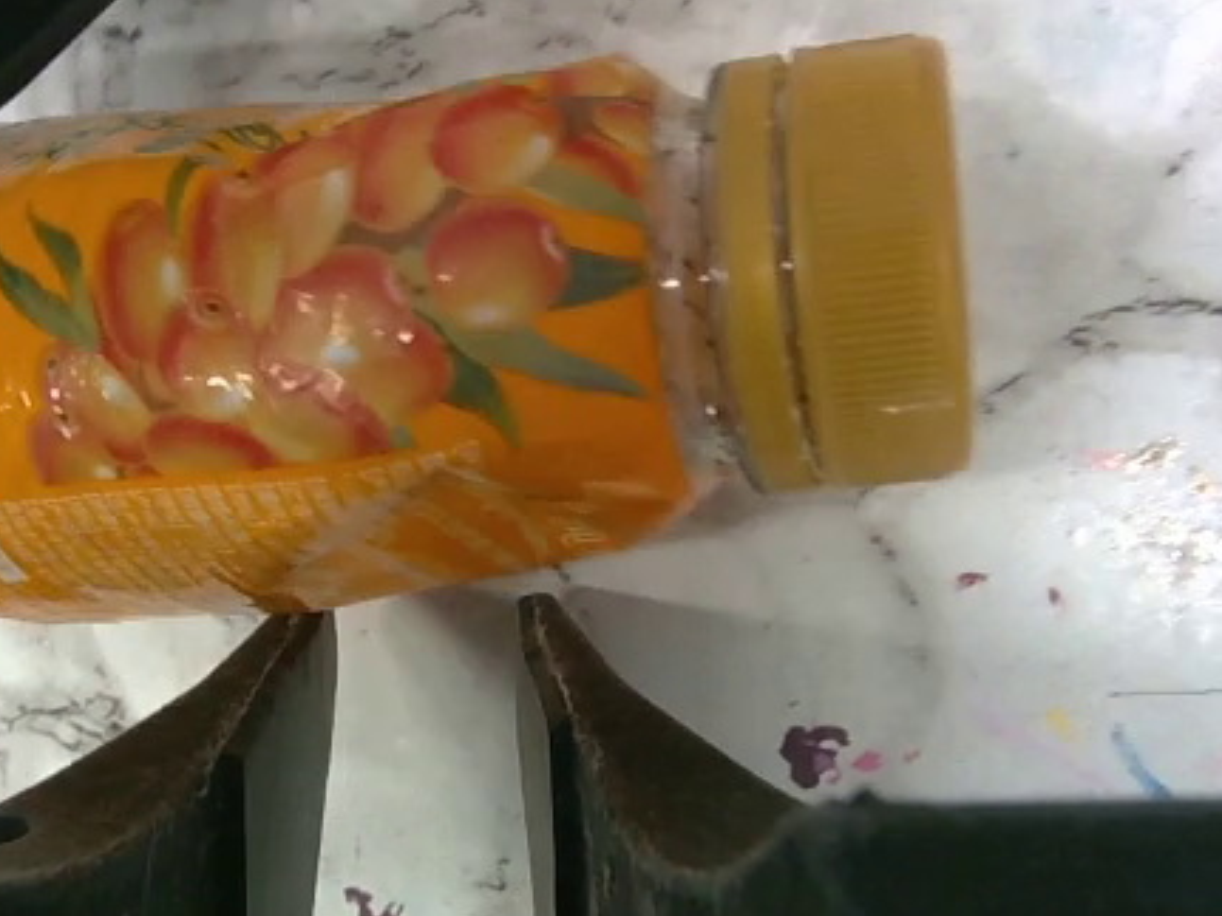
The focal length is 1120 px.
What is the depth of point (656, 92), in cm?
9.5
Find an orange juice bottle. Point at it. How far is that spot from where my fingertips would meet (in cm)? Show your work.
Where the fingertips would meet: at (421, 625), depth: about 14.9 cm
Orange juice bottle: at (276, 358), depth: about 9.6 cm
Ahead = object depth - fingertip depth = 9.6 - 14.9 = -5.3 cm
Right of the fingertips: about -1.0 cm
Down from the fingertips: about -3.0 cm
Total distance = sqrt(ahead^2 + right^2 + down^2) = sqrt((-5.3)^2 + (-1.0)^2 + (-3.0)^2) = 6.2 cm
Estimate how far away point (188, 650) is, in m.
0.185
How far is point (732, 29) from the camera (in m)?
0.127
